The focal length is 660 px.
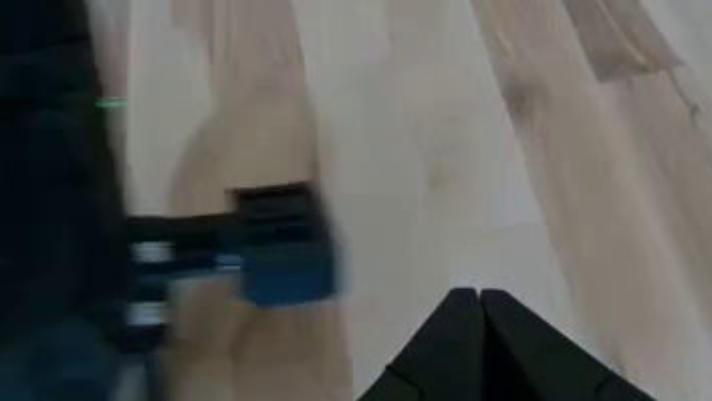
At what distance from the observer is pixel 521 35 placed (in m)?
0.313

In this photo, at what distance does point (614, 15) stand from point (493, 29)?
0.059 m

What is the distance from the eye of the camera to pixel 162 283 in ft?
0.699

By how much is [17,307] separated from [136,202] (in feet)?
0.541

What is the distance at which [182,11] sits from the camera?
0.362 meters

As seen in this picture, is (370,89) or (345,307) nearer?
(345,307)

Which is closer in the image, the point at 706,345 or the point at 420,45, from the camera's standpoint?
the point at 706,345

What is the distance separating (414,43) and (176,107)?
0.120 m

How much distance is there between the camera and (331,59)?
32.7 centimetres

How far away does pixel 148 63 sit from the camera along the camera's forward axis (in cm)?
34.8

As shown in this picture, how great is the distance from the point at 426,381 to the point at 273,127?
0.252 m

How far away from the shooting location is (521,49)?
1.012 ft

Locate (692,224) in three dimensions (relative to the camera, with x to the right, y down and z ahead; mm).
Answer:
(135, 10, 251)

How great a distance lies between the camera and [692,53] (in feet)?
0.948

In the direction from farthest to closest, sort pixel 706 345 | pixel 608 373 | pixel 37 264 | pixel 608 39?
pixel 608 39, pixel 706 345, pixel 37 264, pixel 608 373

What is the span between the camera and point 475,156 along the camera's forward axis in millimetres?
285

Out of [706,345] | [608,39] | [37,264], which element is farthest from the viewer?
[608,39]

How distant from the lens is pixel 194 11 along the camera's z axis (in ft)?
1.182

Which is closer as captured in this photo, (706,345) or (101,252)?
(101,252)

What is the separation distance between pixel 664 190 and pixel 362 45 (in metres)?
0.158

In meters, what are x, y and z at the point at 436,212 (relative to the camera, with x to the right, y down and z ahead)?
(0.034, 0.005, 0.276)

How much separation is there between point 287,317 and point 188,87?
0.135 metres

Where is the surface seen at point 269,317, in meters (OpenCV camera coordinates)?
(-0.034, 0.047, 0.268)
